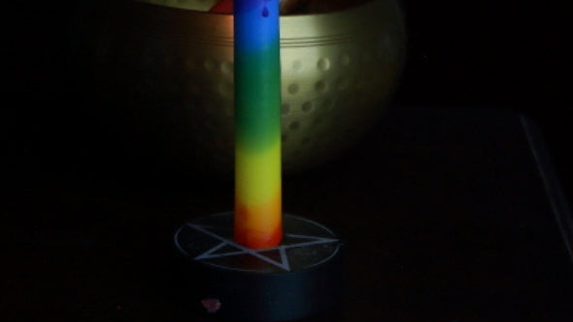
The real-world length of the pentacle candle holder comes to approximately seven centimetres.
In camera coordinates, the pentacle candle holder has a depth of ninety-seven centimetres.
